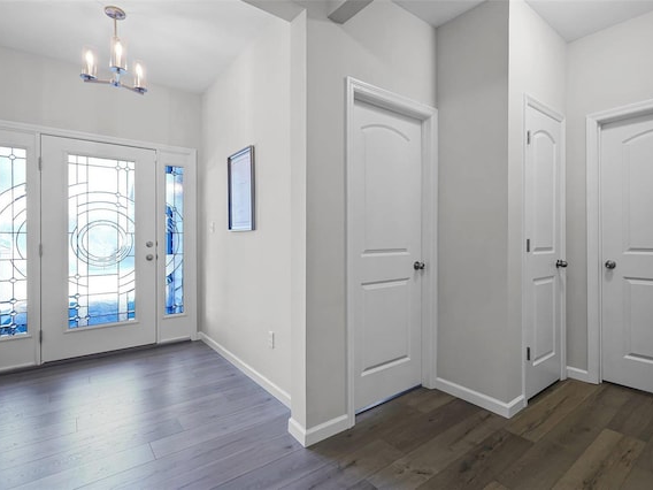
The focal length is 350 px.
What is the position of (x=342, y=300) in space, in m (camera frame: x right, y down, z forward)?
(0.09, 0.33, 2.05)

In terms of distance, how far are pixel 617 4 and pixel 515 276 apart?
1.93 metres

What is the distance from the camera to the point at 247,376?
2.86m

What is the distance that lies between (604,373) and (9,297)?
15.9ft

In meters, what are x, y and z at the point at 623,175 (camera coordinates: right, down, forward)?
(2.17, -0.51, 2.49)

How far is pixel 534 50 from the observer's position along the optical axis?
7.67ft

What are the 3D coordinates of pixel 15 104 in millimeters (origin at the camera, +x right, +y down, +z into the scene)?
(-2607, -1183, 3019)

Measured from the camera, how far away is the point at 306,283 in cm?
190

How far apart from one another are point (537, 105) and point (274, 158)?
186cm

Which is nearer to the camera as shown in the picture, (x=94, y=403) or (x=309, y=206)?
(x=309, y=206)

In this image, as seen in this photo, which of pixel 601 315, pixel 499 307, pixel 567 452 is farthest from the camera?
pixel 601 315

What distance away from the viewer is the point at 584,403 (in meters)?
2.30

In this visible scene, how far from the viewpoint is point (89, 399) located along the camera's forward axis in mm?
2487

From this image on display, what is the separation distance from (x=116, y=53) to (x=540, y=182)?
9.97 ft

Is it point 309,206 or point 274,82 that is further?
point 274,82

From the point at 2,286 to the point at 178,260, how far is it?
4.56ft

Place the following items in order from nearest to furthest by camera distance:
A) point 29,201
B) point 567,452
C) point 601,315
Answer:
point 567,452 → point 601,315 → point 29,201

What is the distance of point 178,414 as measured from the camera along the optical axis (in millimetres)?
2264

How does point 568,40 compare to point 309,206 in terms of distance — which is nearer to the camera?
point 309,206

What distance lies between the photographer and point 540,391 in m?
2.47

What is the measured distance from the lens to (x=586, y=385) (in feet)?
8.38

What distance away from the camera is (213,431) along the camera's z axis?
6.75ft

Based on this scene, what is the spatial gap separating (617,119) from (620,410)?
2.01m
